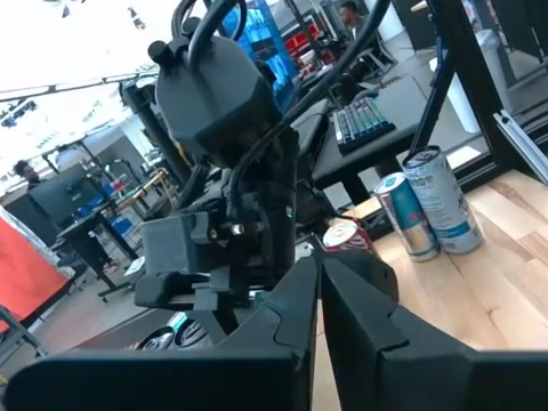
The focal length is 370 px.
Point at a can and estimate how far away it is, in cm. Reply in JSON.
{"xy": [394, 193], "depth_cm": 52.7}
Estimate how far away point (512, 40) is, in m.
3.356
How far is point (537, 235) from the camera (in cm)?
48.5
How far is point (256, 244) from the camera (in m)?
0.233
